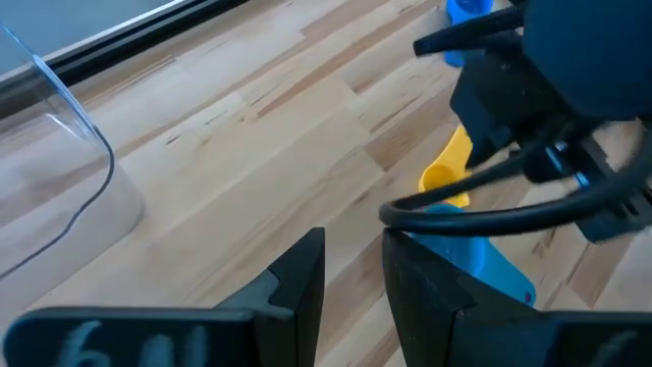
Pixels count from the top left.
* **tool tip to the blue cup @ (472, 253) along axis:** 15.1 centimetres
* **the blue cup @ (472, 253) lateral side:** right
